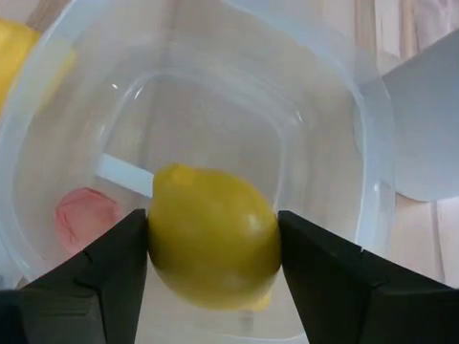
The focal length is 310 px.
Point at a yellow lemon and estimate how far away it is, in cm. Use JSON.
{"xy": [212, 219], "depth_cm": 8.9}
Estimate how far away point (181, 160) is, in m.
0.173
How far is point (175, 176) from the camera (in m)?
0.098
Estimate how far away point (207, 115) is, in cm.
18.6
